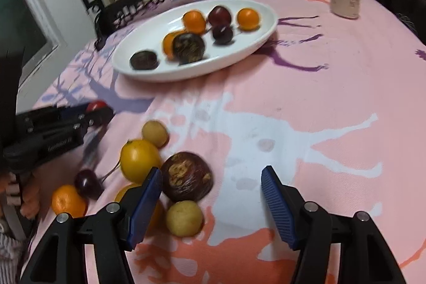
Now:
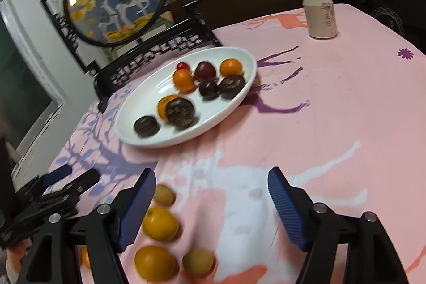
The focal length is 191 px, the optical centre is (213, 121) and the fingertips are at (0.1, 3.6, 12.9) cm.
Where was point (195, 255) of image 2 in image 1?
[186, 210]
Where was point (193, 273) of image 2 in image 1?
[181, 231]
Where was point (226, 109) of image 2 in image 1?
[240, 52]
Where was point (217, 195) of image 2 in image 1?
[221, 140]
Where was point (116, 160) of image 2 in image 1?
[106, 95]
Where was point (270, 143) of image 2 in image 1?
[285, 95]
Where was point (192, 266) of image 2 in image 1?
[181, 224]
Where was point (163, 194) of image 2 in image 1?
[154, 132]
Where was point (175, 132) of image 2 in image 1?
[178, 69]
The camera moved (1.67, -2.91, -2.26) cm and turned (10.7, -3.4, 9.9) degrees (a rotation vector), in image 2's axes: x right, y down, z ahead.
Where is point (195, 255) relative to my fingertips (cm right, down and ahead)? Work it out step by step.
In image 1: (186, 210)
Lens distortion: too large to triangulate
Estimated depth ≈ 12.3 cm
Right of the camera ≈ -1.4 cm
Down from the camera ≈ 10.6 cm
Offset = (right, down, depth) - fingertips = (-1.4, 10.6, 12.3) - (0.1, 3.6, 12.9) = (-1.5, 7.0, -0.6) cm
Between the fingers? no
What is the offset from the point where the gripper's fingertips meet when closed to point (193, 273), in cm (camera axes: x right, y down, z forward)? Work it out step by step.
In image 1: (181, 231)
Lens distortion: too large to triangulate
Estimated depth ≈ 11.4 cm
Right of the camera ≈ -1.6 cm
Down from the camera ≈ 11.9 cm
Offset = (right, down, depth) - fingertips = (-1.6, 11.9, 11.4) - (0.1, 3.6, 12.9) = (-1.7, 8.3, -1.5) cm
Between the fingers? no
